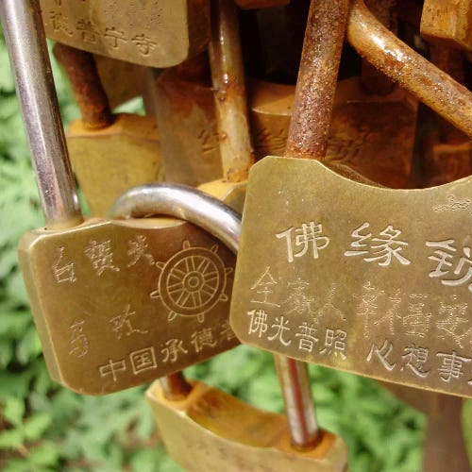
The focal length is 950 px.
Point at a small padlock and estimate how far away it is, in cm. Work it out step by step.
Pixel: (110, 265)
Opposite edges: (3, 10), (167, 373)
Span in the image = √((167 - 3)² + (373 - 10)²) = 398 px
Real span ≈ 6.2 cm
Distance = focal length · real span / span in the image = 950 · 6.2 / 398 = 14.8 cm
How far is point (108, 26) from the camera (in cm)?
14.8
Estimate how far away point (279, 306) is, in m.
0.140
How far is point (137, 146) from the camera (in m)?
0.181
